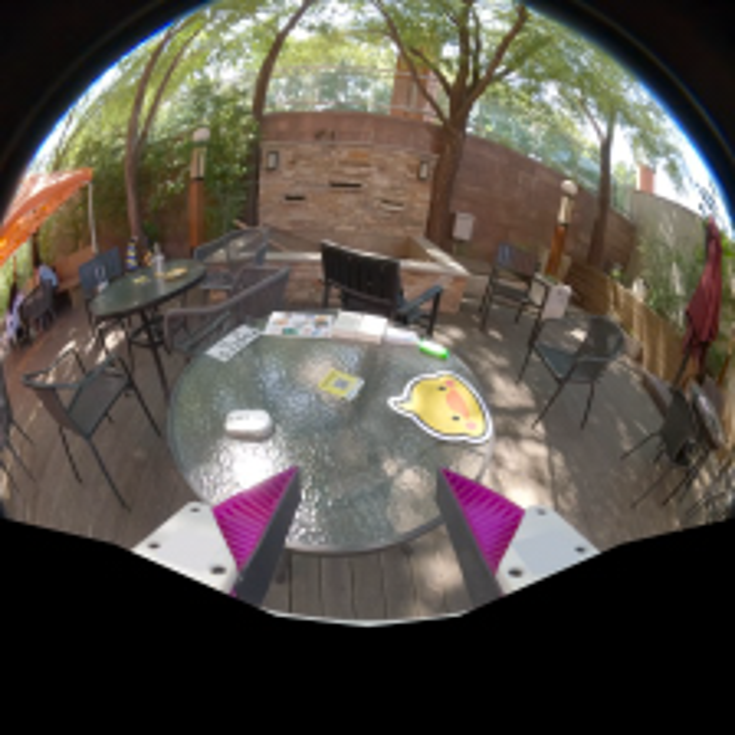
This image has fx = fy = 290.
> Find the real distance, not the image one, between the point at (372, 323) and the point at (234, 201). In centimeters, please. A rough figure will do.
356 centimeters
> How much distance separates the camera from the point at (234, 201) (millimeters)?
3116 millimeters
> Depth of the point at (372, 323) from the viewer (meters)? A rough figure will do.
0.90 meters
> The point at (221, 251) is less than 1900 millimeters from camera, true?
no
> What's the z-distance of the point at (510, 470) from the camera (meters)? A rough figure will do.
1.37 meters
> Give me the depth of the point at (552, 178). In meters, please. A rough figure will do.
3.59 meters
